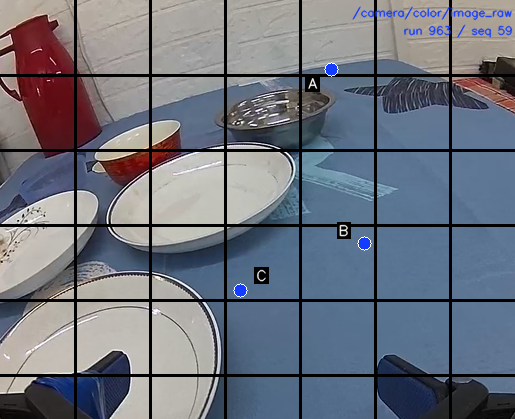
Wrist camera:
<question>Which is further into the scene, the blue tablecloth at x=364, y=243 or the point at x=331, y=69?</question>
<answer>the point at x=331, y=69</answer>
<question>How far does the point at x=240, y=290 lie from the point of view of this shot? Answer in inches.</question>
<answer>10.7 inches</answer>
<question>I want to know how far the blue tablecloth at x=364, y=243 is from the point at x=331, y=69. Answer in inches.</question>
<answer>24.5 inches</answer>
